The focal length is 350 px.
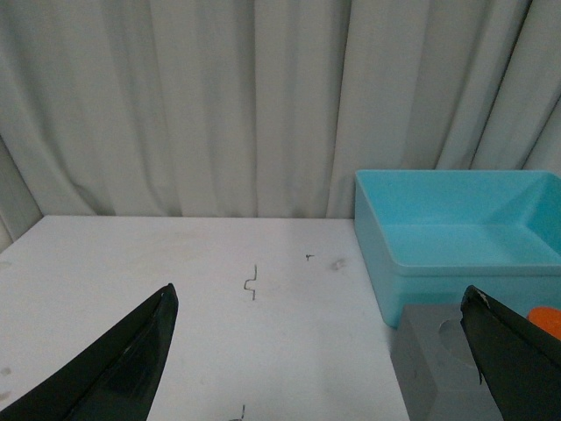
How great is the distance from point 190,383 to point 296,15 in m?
0.441

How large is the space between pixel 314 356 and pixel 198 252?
0.248 meters

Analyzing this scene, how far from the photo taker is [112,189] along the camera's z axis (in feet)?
1.938

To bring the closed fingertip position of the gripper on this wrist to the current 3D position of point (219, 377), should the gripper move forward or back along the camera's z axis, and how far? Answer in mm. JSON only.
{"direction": "forward", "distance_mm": 258}

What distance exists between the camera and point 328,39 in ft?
1.483

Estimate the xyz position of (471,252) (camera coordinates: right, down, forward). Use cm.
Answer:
(29.3, 5.6, 53.4)

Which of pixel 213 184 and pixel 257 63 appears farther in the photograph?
pixel 213 184

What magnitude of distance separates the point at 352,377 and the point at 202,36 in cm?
44.2

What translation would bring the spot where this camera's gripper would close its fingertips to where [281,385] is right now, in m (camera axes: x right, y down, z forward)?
(-0.007, 0.150, 0.251)

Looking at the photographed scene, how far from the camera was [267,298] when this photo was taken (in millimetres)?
456

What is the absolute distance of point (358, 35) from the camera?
1.440ft

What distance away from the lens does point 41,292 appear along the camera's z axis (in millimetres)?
469

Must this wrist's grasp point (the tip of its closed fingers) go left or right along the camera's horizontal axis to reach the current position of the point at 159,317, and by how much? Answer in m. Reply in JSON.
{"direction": "left", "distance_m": 0.039}

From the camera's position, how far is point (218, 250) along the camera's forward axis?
54.2 centimetres

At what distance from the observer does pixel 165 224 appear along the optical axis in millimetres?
603

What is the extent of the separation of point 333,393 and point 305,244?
247mm

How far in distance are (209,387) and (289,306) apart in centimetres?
13.8

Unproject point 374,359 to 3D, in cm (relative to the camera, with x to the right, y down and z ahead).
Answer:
(10.2, 15.5, 37.7)

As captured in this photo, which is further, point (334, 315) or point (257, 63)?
point (257, 63)

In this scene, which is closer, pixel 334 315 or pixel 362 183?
pixel 334 315

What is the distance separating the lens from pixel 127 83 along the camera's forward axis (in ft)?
1.592

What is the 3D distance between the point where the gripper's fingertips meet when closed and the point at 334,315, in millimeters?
349

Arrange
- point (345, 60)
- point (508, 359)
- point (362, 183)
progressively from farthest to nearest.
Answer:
point (362, 183) > point (345, 60) > point (508, 359)

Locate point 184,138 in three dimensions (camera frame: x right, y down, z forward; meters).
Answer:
(-0.144, -0.116, 0.525)

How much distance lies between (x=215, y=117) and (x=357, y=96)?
205 mm

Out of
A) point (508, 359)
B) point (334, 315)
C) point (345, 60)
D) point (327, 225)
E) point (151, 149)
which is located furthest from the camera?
point (327, 225)

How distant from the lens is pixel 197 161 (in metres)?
0.549
